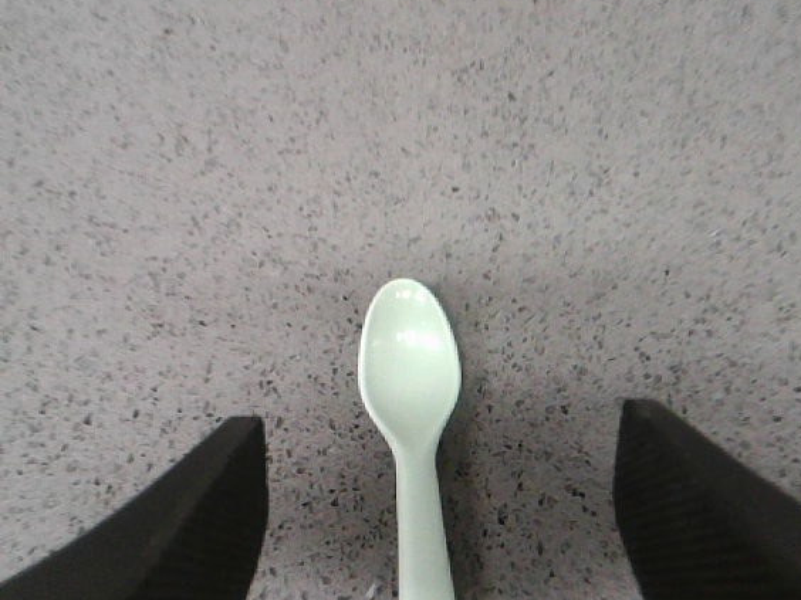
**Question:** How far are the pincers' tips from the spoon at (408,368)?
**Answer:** 10.9 centimeters

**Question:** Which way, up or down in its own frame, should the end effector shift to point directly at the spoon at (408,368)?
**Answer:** down

